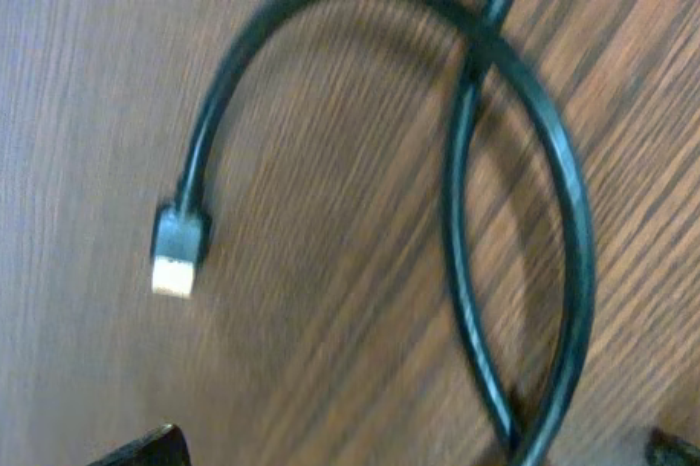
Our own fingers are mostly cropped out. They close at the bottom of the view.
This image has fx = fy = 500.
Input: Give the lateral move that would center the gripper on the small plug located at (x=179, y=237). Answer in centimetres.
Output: Left by 7.6 centimetres
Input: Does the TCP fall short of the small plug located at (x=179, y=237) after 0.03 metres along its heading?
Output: Yes
